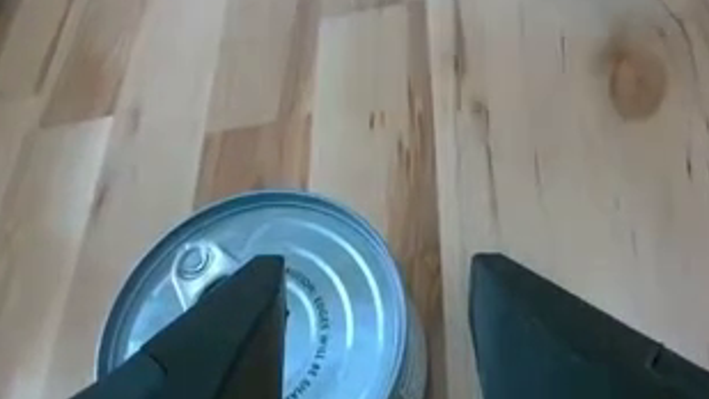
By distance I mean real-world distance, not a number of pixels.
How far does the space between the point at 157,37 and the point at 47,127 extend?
2.40 inches

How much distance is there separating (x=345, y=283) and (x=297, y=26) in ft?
0.47

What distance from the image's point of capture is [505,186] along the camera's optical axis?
232mm

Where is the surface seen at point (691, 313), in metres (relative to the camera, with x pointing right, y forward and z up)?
(0.086, 0.196, -0.029)

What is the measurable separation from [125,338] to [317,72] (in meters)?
0.13

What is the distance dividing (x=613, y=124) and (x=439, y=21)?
79mm

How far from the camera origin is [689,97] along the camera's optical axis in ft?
0.75

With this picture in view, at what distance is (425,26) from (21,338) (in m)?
0.18

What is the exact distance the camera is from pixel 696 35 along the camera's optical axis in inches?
9.51

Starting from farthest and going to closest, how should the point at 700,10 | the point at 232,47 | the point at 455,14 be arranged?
the point at 232,47 → the point at 455,14 → the point at 700,10

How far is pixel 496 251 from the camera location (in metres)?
0.22

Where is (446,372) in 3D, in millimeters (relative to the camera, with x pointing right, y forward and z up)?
(25, 206, -47)

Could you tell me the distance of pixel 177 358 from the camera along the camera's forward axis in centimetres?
7.1

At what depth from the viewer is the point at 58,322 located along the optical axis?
252 millimetres

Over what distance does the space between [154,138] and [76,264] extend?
0.06 metres

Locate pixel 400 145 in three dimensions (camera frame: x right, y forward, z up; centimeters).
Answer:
(1.5, 25.1, 1.8)

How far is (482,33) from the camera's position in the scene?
0.27 m

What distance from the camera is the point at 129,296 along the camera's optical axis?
0.21m

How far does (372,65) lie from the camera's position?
0.27 metres

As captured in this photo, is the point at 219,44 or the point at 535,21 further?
the point at 219,44

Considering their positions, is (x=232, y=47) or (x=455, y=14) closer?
(x=455, y=14)

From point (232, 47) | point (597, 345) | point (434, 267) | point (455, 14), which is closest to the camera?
point (597, 345)
